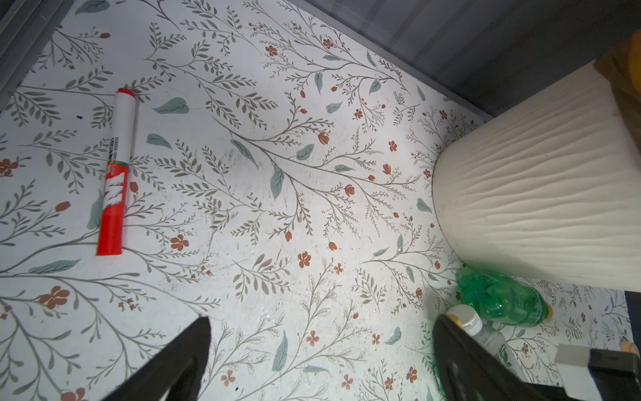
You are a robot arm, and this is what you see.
(1) Check the distance from my fingertips to the green bottle seen at <506, 301>.
a: 32.3 centimeters
b: 60.9 centimeters
Solution: a
(2) What distance along the pointing axis separates the jaws from the red-and-white marker seen at <110, 240>?
a: 9.5 centimeters
b: 13.7 centimeters
Solution: a
(3) right of the claw: the red-and-white marker seen at <110, 240>?
a: No
b: Yes
Solution: a
